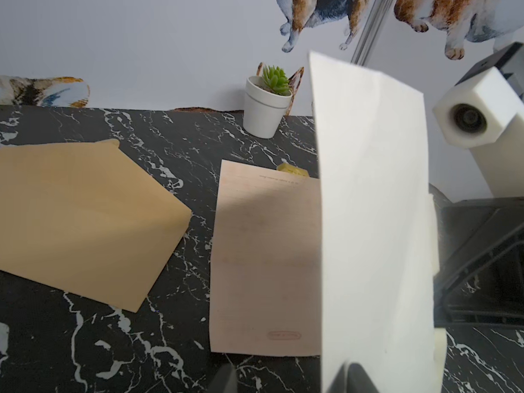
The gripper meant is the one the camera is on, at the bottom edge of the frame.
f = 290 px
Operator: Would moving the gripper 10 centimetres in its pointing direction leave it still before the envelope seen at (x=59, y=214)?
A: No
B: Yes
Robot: B
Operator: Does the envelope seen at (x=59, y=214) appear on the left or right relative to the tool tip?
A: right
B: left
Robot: B
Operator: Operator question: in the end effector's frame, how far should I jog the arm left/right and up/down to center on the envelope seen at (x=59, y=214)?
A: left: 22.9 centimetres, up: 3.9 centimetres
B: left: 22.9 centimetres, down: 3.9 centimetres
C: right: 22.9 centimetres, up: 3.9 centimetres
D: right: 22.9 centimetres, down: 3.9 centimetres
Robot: B
